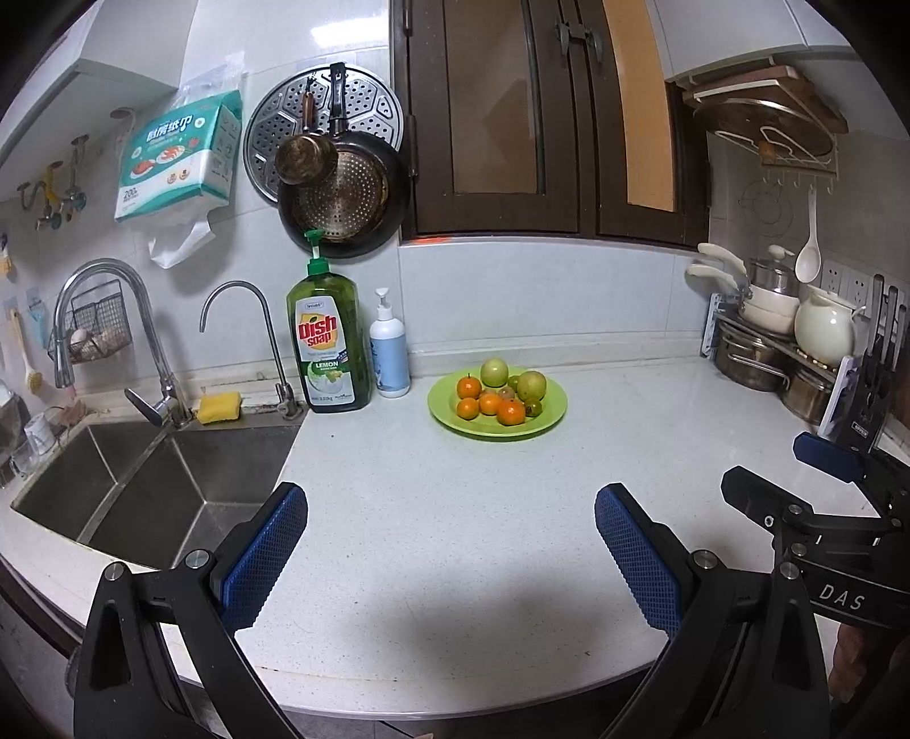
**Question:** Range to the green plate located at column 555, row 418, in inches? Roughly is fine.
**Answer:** approximately 19 inches

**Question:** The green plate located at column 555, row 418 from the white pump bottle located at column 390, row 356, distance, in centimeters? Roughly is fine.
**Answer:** approximately 28 centimeters

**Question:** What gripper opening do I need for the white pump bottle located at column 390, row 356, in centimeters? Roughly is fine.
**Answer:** approximately 6 centimeters

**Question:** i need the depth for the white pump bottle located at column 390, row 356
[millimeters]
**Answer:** approximately 569 millimeters

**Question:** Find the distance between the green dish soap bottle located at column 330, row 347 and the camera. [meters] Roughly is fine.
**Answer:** approximately 0.51 meters

